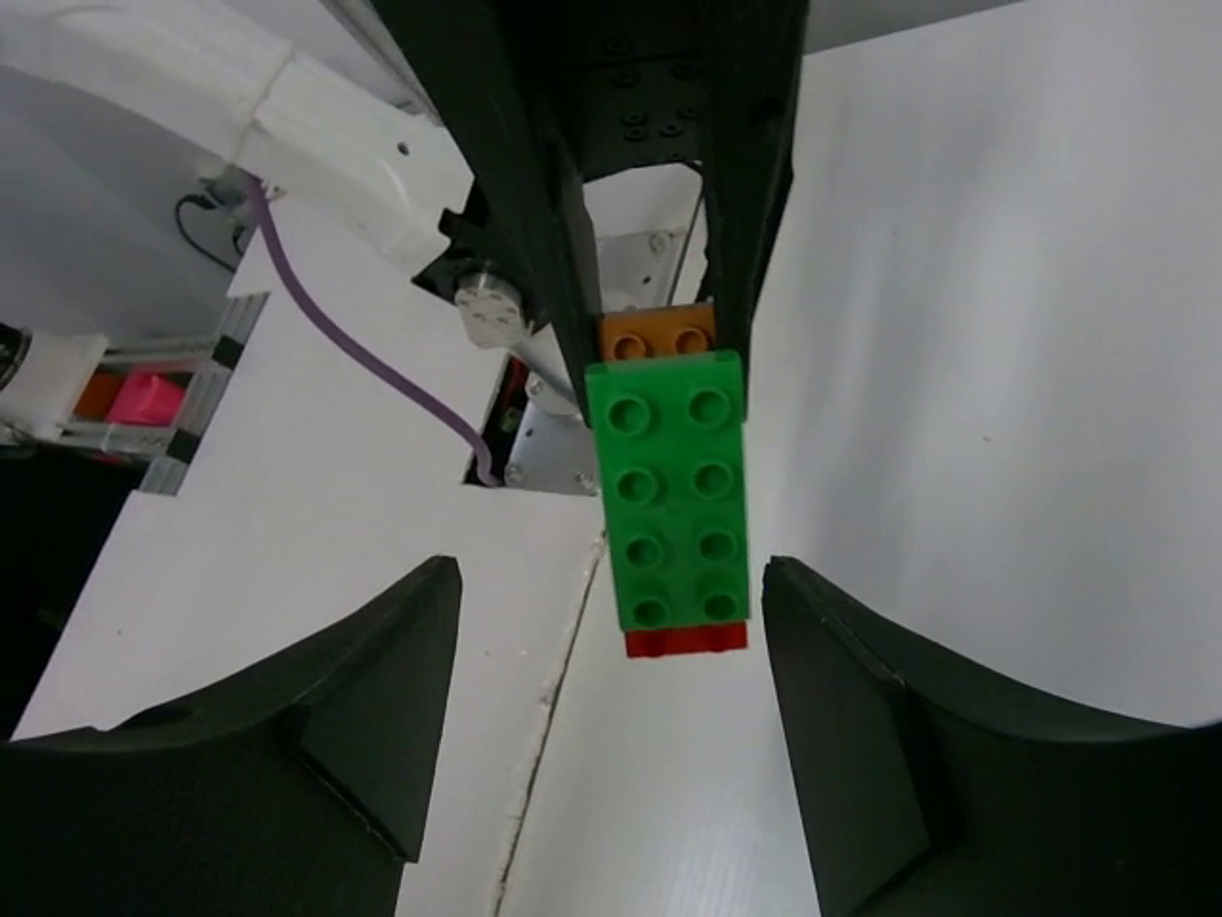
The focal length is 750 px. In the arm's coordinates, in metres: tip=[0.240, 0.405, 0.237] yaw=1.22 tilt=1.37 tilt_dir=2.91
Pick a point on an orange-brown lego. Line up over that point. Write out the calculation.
Orange-brown lego: at (680, 329)
Spot straight below the gripper: (681, 617)
Error right in the picture ≈ 0.009 m
Error up in the picture ≈ 0.071 m
Picture right, in the arm's axes = (cos(yaw), sin(yaw)) = (cos(1.22), sin(1.22)) = (0.344, 0.939)
Picture up, in the arm's axes = (-sin(yaw), cos(yaw)) = (-0.939, 0.344)
Move = error right × picture right + error up × picture up = 0.009 × (0.344, 0.939) + 0.071 × (-0.939, 0.344) = (-0.064, 0.033) m
New position = tip + move = (0.240, 0.405) + (-0.064, 0.033) = (0.176, 0.438) m
Length of the move = √((-0.064)² + 0.033²) = 0.072 m
Lined up before moving (within 0.02 m)? 0.072 ≥ 0.02, so no
